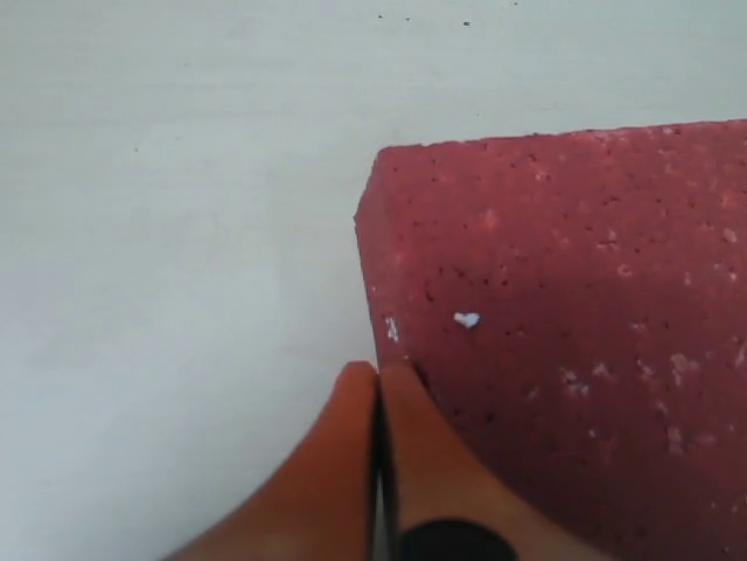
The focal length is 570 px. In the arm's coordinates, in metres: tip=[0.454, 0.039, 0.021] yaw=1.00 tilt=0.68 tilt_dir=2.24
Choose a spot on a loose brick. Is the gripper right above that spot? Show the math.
Loose brick: at (572, 327)
Where the gripper would land: (345, 410)
Offset right in the image: about 0.034 m
Offset up in the image: about 0.015 m
Image right, in the arm's axes = (cos(yaw), sin(yaw)) = (cos(1.00), sin(1.00)) = (0.540, 0.841)
Image up, in the arm's axes = (-sin(yaw), cos(yaw)) = (-0.841, 0.540)
Move = offset right * image right + offset up * image up = 0.034 * (0.540, 0.841) + 0.015 * (-0.841, 0.540) = (0.006, 0.037) m
Target = tip + move = (0.454, 0.039) + (0.006, 0.037) = (0.460, 0.076) m
Length of the move = sqrt(0.006^2 + 0.037^2) = 0.037 m
Lined up (within 0.02 m)? 0.037 >= 0.02, so no
